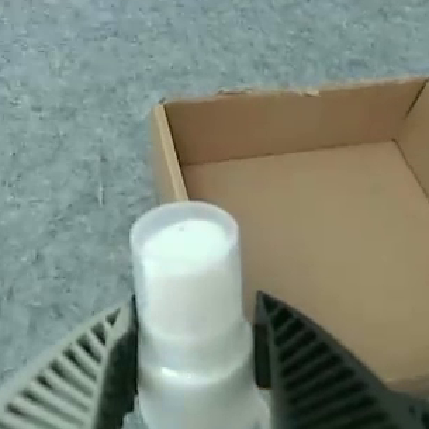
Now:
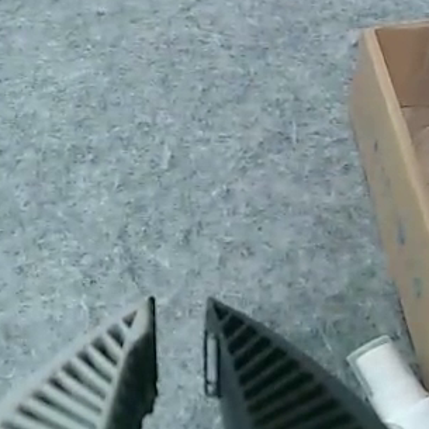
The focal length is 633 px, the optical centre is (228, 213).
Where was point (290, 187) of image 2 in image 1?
[97, 248]
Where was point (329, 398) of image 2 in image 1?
on the gripper
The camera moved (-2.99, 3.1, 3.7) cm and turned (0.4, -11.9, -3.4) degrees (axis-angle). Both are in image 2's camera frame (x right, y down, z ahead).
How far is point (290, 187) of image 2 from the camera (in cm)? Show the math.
Same point in image 1: (97, 248)
Lens distortion: small
With the camera's turn undone = (97, 248) rotated by (-0.4, 11.9, 3.4) degrees = (228, 248)
Parallax in x = 228 - 290 = -62 px
Pixels from centre = 228 - 228 = 0 px
Depth = (focal length · move right - pixels from centre · move ahead) / parallax = (633 · (-2.99) - 0 · 3.7) / (-62) = (-1892.67 - 0) / (-62) = -1892.67 / (-62) = 30.5 cm
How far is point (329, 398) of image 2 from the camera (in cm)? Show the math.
Same point in image 1: it moves with the camera, so can't triangulate
Depth ≈ 9.9 cm
